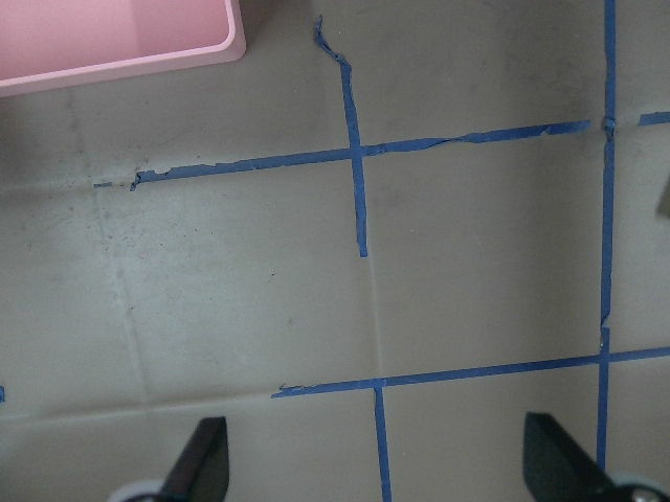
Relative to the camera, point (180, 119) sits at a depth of 45.1 centimetres.
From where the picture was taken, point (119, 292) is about 48.8 centimetres away.
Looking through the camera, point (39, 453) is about 52.8 centimetres away.
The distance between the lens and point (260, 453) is 53.0 centimetres.
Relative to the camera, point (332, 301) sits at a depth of 49.2 centimetres.
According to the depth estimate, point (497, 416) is 52.2 centimetres from the camera.
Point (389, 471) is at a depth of 53.6 centimetres.
